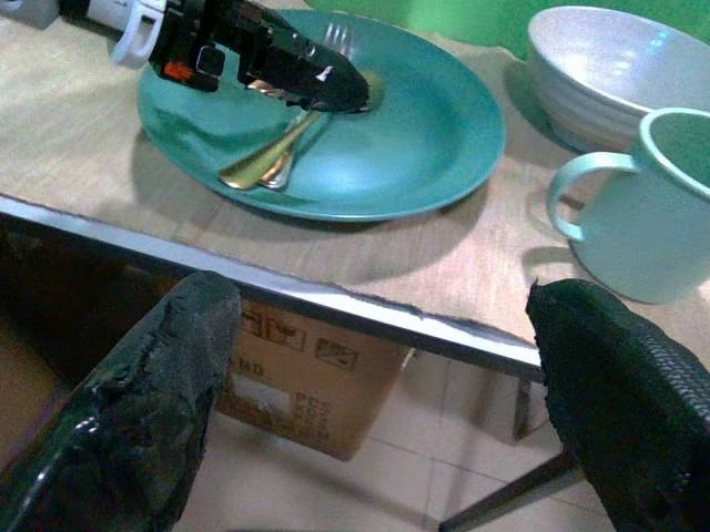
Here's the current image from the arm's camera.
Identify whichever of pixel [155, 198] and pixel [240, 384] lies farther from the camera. pixel [240, 384]
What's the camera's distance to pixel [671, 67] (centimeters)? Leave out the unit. 35.5
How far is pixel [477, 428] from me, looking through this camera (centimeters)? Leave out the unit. 85.0
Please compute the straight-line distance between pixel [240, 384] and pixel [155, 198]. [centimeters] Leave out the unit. 52.0
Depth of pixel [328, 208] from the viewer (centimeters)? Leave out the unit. 23.7
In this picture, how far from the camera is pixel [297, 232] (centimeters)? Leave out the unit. 25.2
